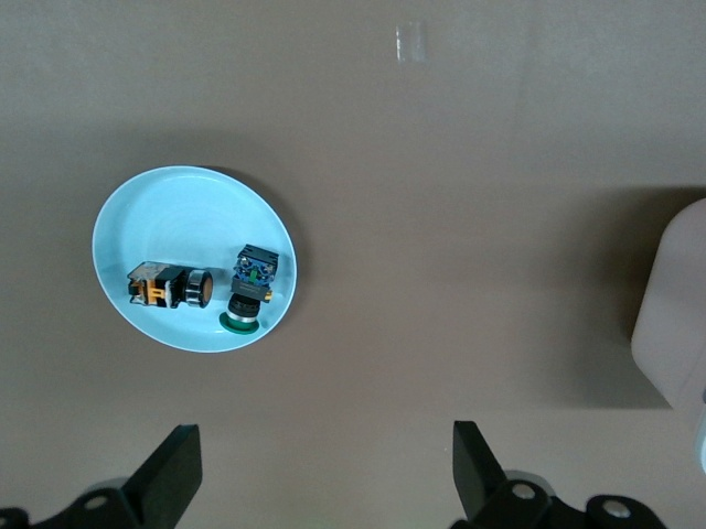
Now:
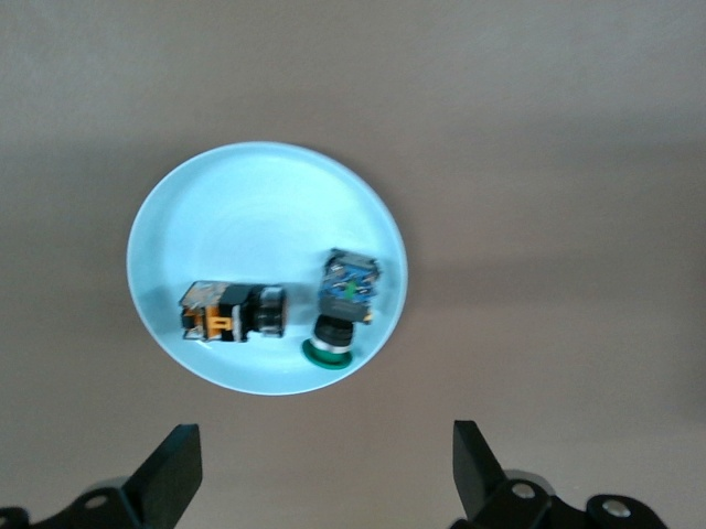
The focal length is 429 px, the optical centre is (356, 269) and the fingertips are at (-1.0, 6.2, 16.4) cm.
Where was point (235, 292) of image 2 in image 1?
[170, 271]
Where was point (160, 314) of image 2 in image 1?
[115, 283]
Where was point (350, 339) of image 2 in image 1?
[256, 313]
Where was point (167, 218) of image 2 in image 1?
[124, 214]
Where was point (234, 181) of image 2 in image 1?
[175, 190]
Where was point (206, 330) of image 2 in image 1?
[147, 297]
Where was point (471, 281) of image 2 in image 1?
[351, 276]
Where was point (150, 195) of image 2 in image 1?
[110, 197]
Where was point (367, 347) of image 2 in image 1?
[271, 320]
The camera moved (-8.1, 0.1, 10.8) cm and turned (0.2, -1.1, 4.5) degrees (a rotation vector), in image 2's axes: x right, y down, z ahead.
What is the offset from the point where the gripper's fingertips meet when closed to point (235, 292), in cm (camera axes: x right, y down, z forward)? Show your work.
Match in image 1: (170, 271)
Lens distortion: small
Without the rotation = (170, 271) rotated by (-0.2, 1.1, -4.5) degrees = (180, 287)
Shift in x = 180 - 235 = -55 px
Pixels from centre = 180 - 356 = -176 px
Depth = (focal length * move right - pixels from centre * move ahead) / shift = (429 * (-8.1) - (-176) * 10.8) / (-55) = (-3474.9 - (-1900.8)) / (-55) = -1574.1 / (-55) = 28.6 cm
Right of the camera = (x - centre x) * depth / focal length = (235 - 356) * 28.6 / 429 = -8.1 cm
Down from the camera = (y - centre y) * depth / focal length = (292 - 269) * 28.6 / 429 = 1.5 cm
From the fingertips = (right, down, depth) - fingertips = (-8.1, 1.5, 28.6) - (-1.0, 6.2, 16.4) = (-7.1, -4.7, 12.2) cm
If I closed now, would that point be between the fingertips? no
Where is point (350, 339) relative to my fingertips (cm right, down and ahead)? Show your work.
Match in image 1: (256, 313)
Lens distortion: small
Without the rotation = (256, 313) rotated by (-0.2, 1.1, -4.5) degrees = (268, 322)
Shift in x = 268 - 350 = -82 px
Pixels from centre = 268 - 356 = -88 px
Depth = (focal length * move right - pixels from centre * move ahead) / shift = (429 * (-8.1) - (-88) * 10.8) / (-82) = (-3474.9 - (-950.4)) / (-82) = -2524.5 / (-82) = 30.8 cm
Right of the camera = (x - centre x) * depth / focal length = (350 - 356) * 30.8 / 429 = -0.4 cm
Down from the camera = (y - centre y) * depth / focal length = (339 - 269) * 30.8 / 429 = 5.0 cm
From the fingertips = (right, down, depth) - fingertips = (-0.4, 5.0, 30.8) - (-1.0, 6.2, 16.4) = (0.6, -1.2, 14.4) cm
If I closed now, would that point be between the fingertips? no
